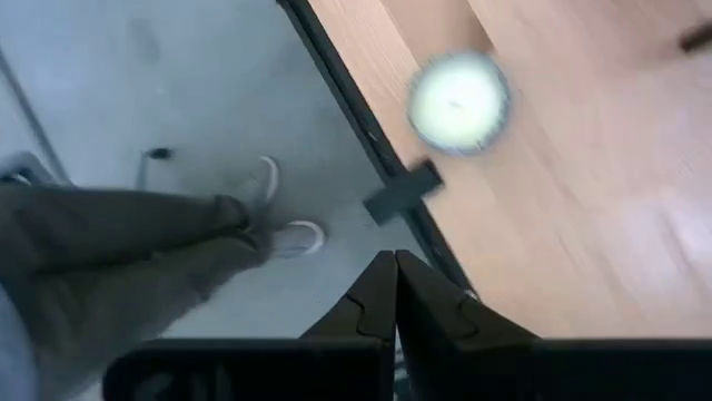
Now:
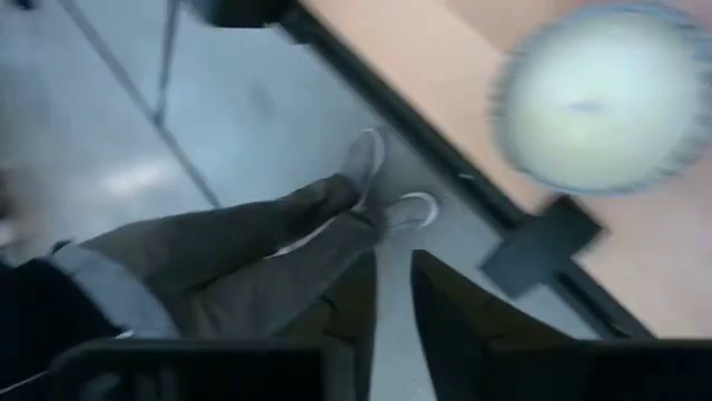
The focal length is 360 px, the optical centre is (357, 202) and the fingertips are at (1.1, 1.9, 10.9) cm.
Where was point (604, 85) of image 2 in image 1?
[464, 94]
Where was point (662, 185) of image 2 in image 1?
[479, 154]
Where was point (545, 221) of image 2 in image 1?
[413, 175]
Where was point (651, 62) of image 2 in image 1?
[483, 89]
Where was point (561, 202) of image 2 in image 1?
[425, 163]
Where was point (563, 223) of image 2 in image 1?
[423, 176]
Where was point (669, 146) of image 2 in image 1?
[484, 132]
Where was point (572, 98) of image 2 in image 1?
[449, 97]
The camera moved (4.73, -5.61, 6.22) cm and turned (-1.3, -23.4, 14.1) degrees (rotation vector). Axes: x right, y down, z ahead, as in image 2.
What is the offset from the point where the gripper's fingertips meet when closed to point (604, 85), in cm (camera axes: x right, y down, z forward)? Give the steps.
Match in image 1: (464, 94)
Lens distortion: small
Without the rotation = (464, 94) rotated by (1.3, 23.4, -14.1) degrees = (616, 10)
Disparity in y = 10 - 85 = -75 px
Pixels from centre = 10 - 202 = -192 px
Depth = (focal length × move down - pixels from centre × move ahead) / disparity = (360 × (-5.61) - (-192) × 6.22) / (-75) = (-2019.6 - (-1194.24)) / (-75) = -825.36 / (-75) = 11.0 cm
Right of the camera = (x - centre x) × depth / focal length = (604 - 357) × 11.0 / 360 = 7.5 cm
Down from the camera = (y - centre y) × depth / focal length = (85 - 202) × 11.0 / 360 = -3.6 cm
From the fingertips = (right, down, depth) - fingertips = (7.5, -3.6, 11.0) - (1.1, 1.9, 10.9) = (6.4, -5.5, 0.1) cm
Is that point where the fingertips would close? no
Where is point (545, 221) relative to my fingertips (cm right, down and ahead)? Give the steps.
Match in image 1: (413, 175)
Lens distortion: small
Without the rotation = (413, 175) rotated by (1.3, 23.4, -14.1) degrees = (571, 126)
Disparity in y = 126 - 221 = -95 px
Pixels from centre = 126 - 202 = -76 px
Depth = (focal length × move down - pixels from centre × move ahead) / disparity = (360 × (-5.61) - (-76) × 6.22) / (-95) = (-2019.6 - (-472.72)) / (-95) = -1546.88 / (-95) = 16.3 cm
Right of the camera = (x - centre x) × depth / focal length = (545 - 357) × 16.3 / 360 = 8.5 cm
Down from the camera = (y - centre y) × depth / focal length = (221 - 202) × 16.3 / 360 = 0.9 cm
From the fingertips = (right, down, depth) - fingertips = (8.5, 0.9, 16.3) - (1.1, 1.9, 10.9) = (7.4, -1.0, 5.4) cm
Is that point where the fingertips would close? no
